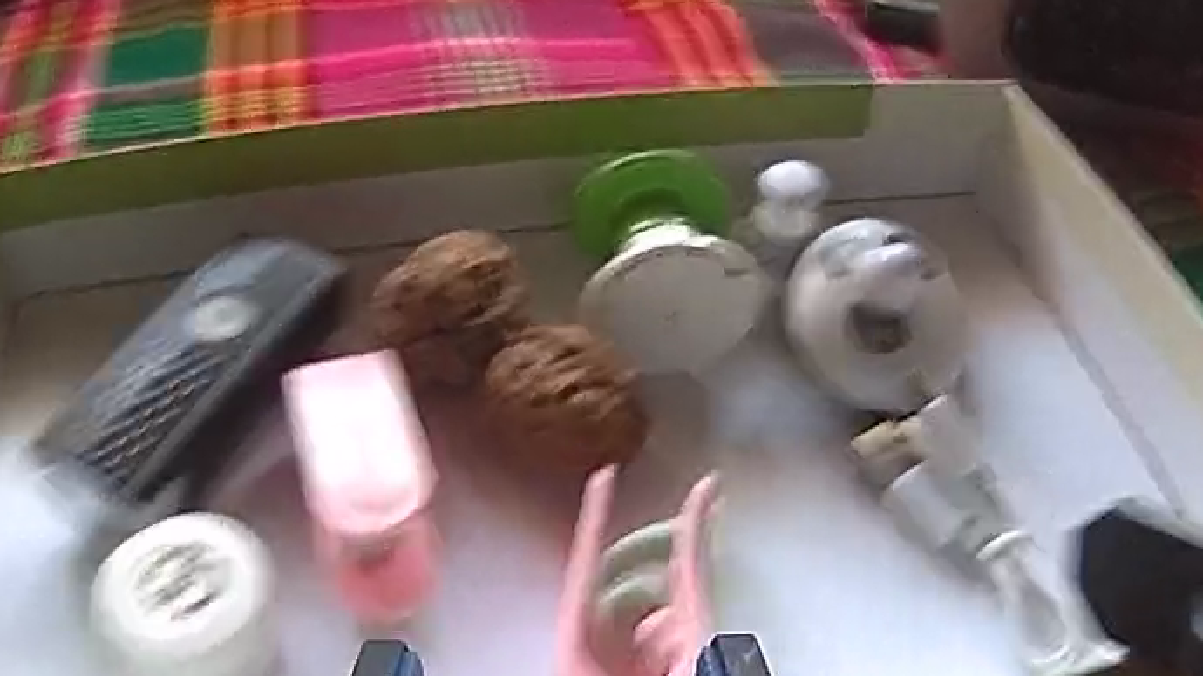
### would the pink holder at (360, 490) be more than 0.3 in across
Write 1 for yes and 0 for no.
1

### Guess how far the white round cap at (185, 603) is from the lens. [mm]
151 mm

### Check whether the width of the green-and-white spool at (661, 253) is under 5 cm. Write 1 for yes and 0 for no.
1

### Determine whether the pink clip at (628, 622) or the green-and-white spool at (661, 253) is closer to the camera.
the pink clip

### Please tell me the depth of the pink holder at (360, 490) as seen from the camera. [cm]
16.1 cm

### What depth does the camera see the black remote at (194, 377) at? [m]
0.178 m

